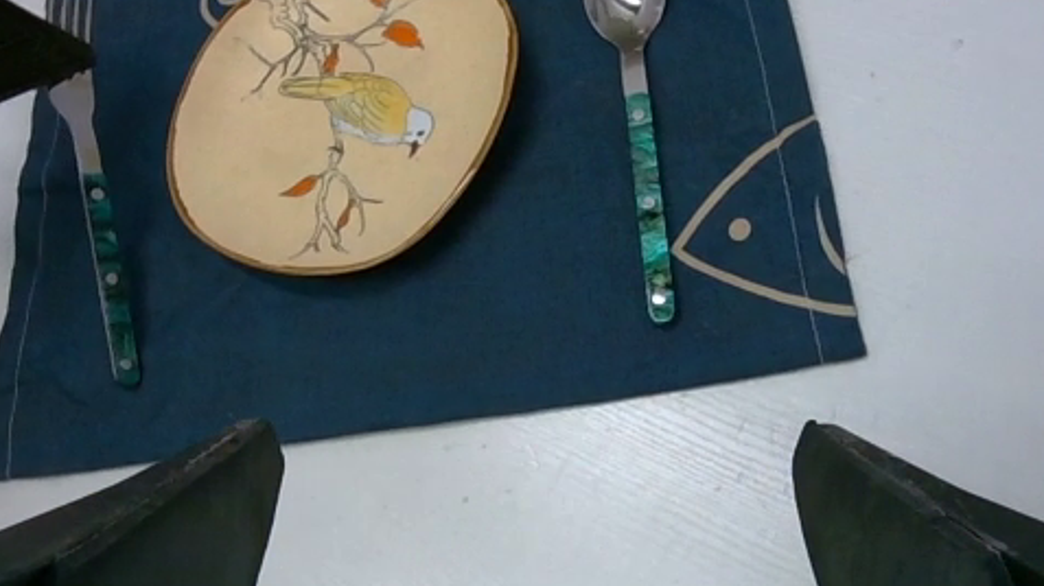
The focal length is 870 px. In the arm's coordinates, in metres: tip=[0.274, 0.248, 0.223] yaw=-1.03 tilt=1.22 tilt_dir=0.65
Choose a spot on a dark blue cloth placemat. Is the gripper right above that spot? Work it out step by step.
Dark blue cloth placemat: pixel (495, 322)
Going straight down, the gripper lands at: (690, 548)
Offset right in the picture: about -0.083 m
Offset up in the picture: about 0.104 m
Picture right, in the arm's axes = (cos(yaw), sin(yaw)) = (cos(-1.03), sin(-1.03)) = (0.515, -0.857)
Picture up, in the arm's axes = (-sin(yaw), cos(yaw)) = (0.857, 0.515)
Move = offset right * picture right + offset up * picture up = -0.083 * (0.515, -0.857) + 0.104 * (0.857, 0.515) = (0.046, 0.125) m
Goal = tip + move = (0.274, 0.248) + (0.046, 0.125) = (0.320, 0.373) m
Length of the move = sqrt(0.046^2 + 0.125^2) = 0.133 m
Lined up (within 0.02 m)? 0.133 >= 0.02, so no
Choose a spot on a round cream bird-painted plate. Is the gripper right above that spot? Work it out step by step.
Round cream bird-painted plate: pixel (344, 103)
Going straight down, the gripper lands at: (690, 548)
Offset right in the picture: about -0.168 m
Offset up in the picture: about 0.233 m
Picture right, in the arm's axes = (cos(yaw), sin(yaw)) = (cos(-1.03), sin(-1.03)) = (0.515, -0.857)
Picture up, in the arm's axes = (-sin(yaw), cos(yaw)) = (0.857, 0.515)
Move = offset right * picture right + offset up * picture up = -0.168 * (0.515, -0.857) + 0.233 * (0.857, 0.515) = (0.113, 0.264) m
Goal = tip + move = (0.274, 0.248) + (0.113, 0.264) = (0.387, 0.512) m
Length of the move = sqrt(0.113^2 + 0.264^2) = 0.287 m
Lined up (within 0.02 m)? 0.287 >= 0.02, so no
